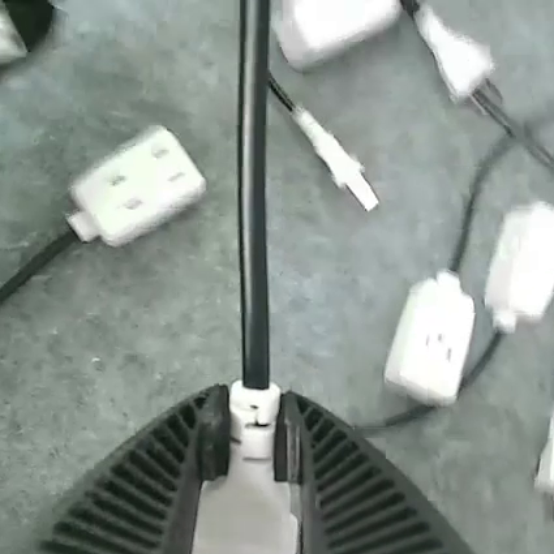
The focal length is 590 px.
Based on the image, is the white plug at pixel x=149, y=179 less than 20 mm across?
nope

Find the white socket block at pixel x=314, y=29 in the image. Is the white plug to the right or left of it?
left

Which way does the white plug have to go in the picture to reach the white socket block at pixel x=314, y=29? Up or down?
up

